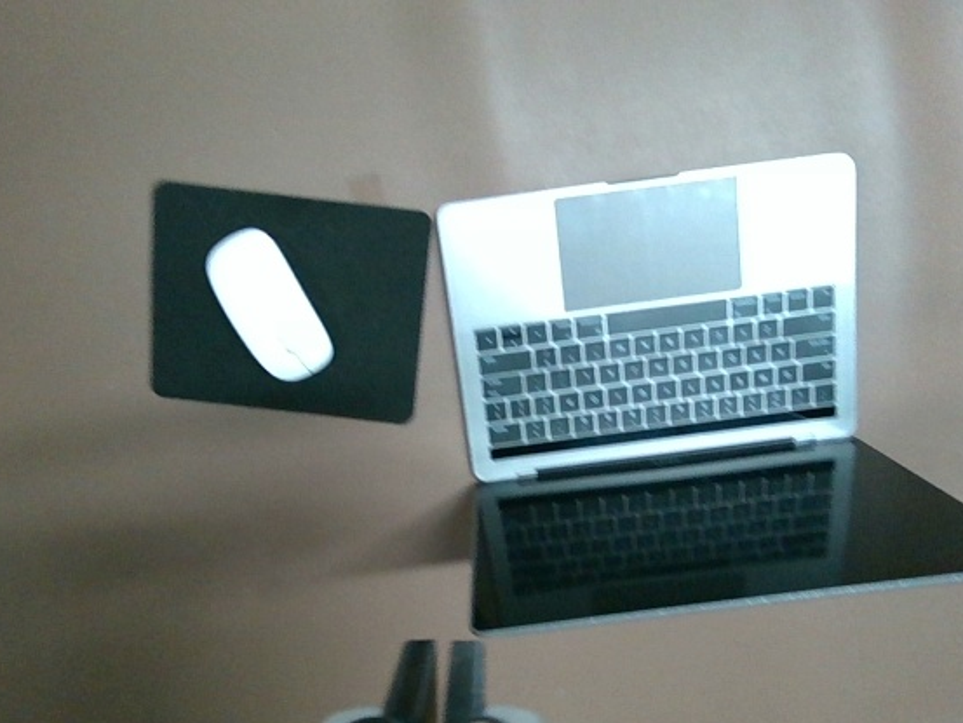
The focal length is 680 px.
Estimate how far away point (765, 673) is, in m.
0.582
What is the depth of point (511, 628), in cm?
35.1
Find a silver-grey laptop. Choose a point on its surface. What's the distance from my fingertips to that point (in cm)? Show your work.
Where the fingertips would meet: at (445, 680), depth ≈ 16.4 cm
Silver-grey laptop: at (666, 317), depth ≈ 50.9 cm
Ahead = object depth - fingertip depth = 50.9 - 16.4 = 34.5 cm
Right of the fingertips ≈ 14.5 cm
Down from the fingertips ≈ -14.4 cm
Distance = √(ahead² + right² + down²) = √(34.5² + 14.5² + (-14.4)²) = 40.1 cm
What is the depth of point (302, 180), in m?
0.491
